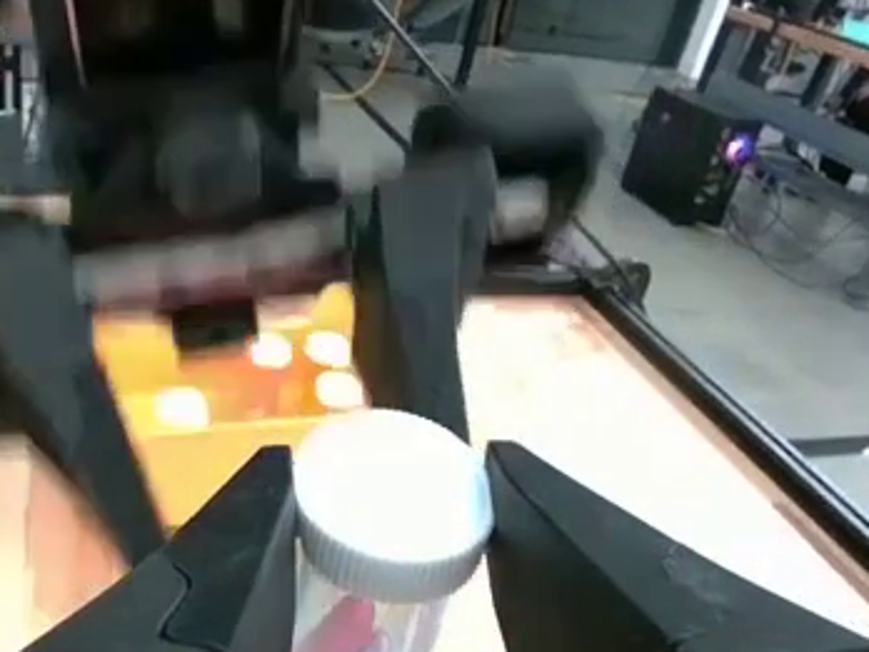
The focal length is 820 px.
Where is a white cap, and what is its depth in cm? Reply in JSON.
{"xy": [390, 500], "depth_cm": 9.7}
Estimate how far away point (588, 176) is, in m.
0.195
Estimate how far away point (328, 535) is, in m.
0.093
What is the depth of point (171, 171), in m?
0.172
